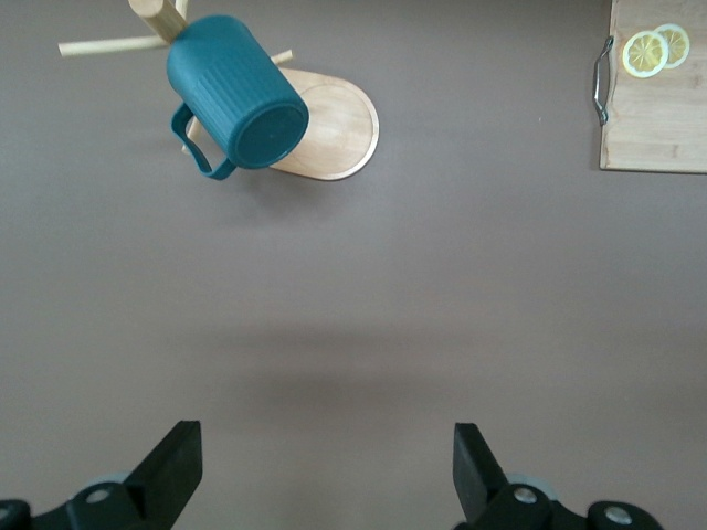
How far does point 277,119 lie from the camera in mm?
336

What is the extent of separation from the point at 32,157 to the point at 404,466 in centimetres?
68.4

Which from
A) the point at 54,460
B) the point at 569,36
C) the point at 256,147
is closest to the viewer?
the point at 256,147

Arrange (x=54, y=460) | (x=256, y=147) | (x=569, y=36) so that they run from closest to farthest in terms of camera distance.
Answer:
(x=256, y=147)
(x=569, y=36)
(x=54, y=460)

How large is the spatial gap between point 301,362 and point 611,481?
0.51 meters

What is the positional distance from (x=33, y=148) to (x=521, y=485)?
0.71 meters

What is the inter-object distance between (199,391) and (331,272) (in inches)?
10.20

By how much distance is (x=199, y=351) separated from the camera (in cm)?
61.2

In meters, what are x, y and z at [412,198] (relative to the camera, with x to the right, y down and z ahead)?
(0.078, -0.100, 0.598)

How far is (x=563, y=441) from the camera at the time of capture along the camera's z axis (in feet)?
2.10

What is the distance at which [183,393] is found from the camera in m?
0.62

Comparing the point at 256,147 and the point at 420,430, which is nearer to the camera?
the point at 256,147

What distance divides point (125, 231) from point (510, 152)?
0.55 meters

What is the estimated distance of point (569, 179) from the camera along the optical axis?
60.1 cm

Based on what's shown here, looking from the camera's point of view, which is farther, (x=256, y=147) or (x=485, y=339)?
(x=485, y=339)

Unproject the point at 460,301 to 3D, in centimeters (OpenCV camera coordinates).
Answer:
(14.8, 4.6, 61.5)

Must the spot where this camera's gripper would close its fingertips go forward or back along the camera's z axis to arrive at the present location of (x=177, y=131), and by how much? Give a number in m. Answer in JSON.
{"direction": "forward", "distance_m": 0.212}

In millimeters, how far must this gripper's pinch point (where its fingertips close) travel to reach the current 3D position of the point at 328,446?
508

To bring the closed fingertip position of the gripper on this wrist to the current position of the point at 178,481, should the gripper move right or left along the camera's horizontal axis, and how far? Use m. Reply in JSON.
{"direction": "left", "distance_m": 0.045}

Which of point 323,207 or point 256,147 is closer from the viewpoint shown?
point 256,147

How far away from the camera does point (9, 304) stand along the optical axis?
59.6 centimetres

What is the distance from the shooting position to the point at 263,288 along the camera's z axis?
1.985 ft

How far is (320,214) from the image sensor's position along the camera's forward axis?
59.7 centimetres

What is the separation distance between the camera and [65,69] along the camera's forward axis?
569mm

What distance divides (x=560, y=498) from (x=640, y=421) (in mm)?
168

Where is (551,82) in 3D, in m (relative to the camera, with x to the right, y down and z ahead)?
(0.269, -0.259, 0.587)

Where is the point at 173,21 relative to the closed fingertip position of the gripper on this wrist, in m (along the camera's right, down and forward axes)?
(-0.126, -0.247, 0.151)
